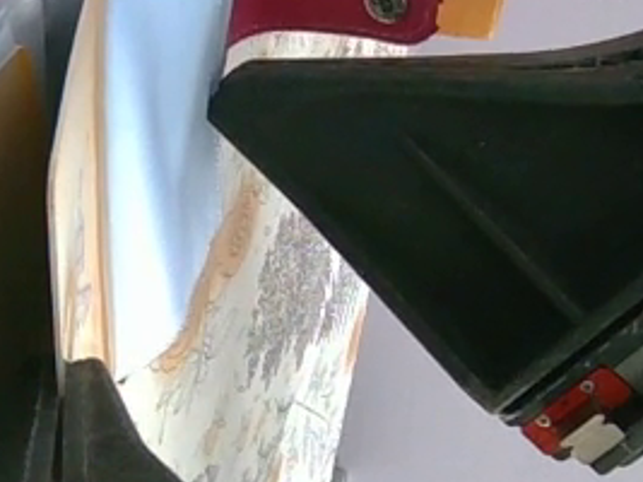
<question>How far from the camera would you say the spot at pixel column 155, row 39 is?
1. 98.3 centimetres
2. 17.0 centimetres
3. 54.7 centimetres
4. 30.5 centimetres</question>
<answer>2.</answer>
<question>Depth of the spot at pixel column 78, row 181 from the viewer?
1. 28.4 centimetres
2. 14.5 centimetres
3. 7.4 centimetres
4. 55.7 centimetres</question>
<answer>2.</answer>
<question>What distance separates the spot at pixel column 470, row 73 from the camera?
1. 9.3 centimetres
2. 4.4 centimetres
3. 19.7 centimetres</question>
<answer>3.</answer>
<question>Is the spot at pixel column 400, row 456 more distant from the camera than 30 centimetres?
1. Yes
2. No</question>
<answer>1.</answer>
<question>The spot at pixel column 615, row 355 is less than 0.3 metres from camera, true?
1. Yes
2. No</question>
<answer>1.</answer>
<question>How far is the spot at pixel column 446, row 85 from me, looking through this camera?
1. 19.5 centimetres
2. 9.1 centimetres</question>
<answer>1.</answer>
